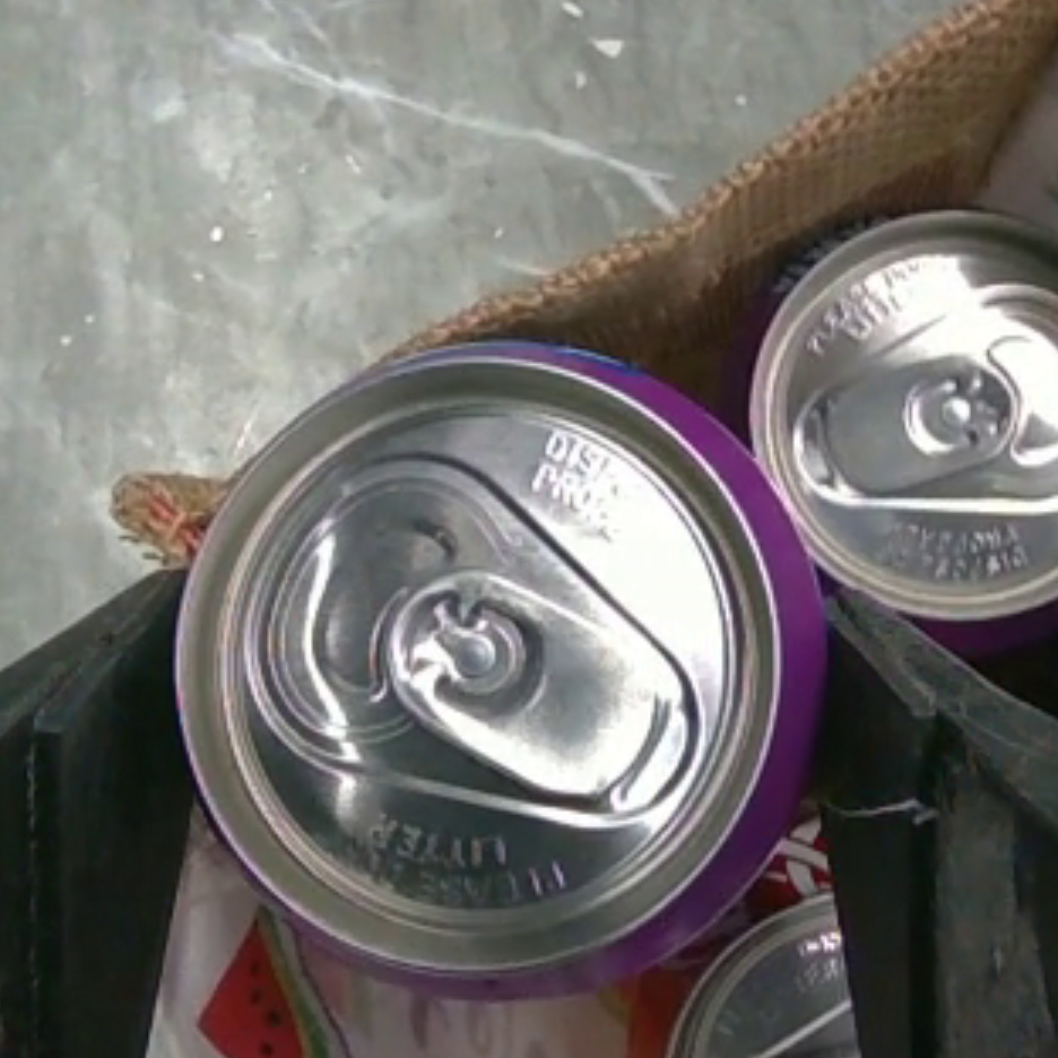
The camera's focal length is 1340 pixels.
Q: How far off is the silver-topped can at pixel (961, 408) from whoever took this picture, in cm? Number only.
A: 17.3
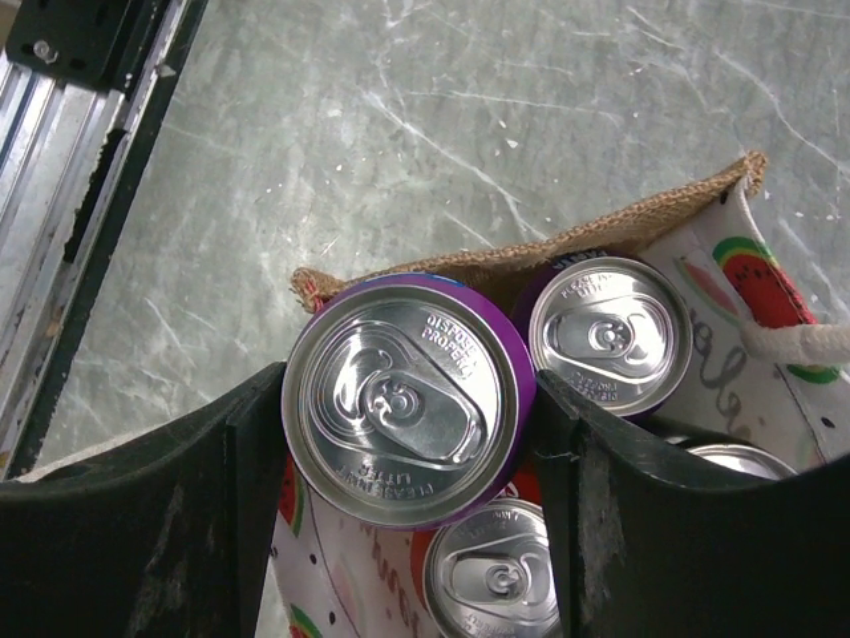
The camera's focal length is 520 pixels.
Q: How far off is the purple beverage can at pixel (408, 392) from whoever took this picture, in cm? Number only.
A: 11.8
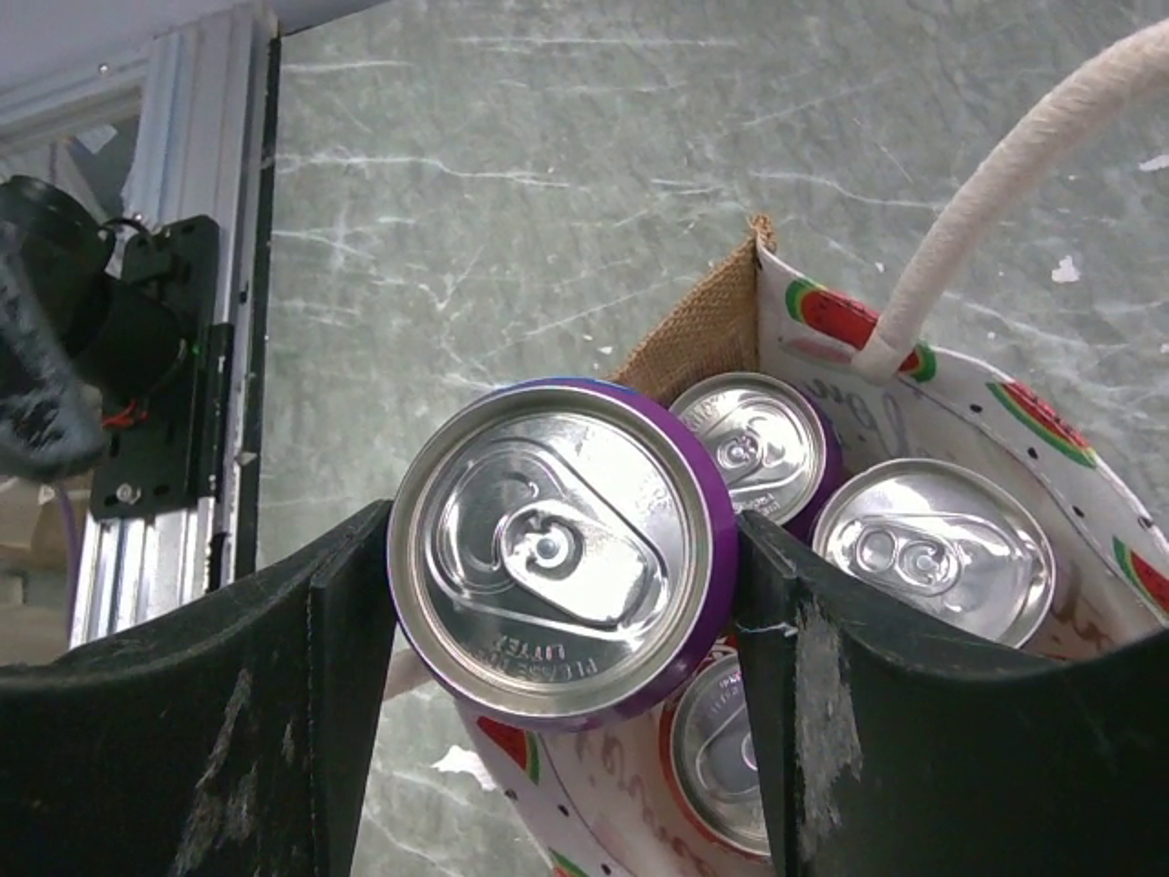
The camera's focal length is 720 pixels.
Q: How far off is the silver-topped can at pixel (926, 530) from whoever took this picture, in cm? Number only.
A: 17.7
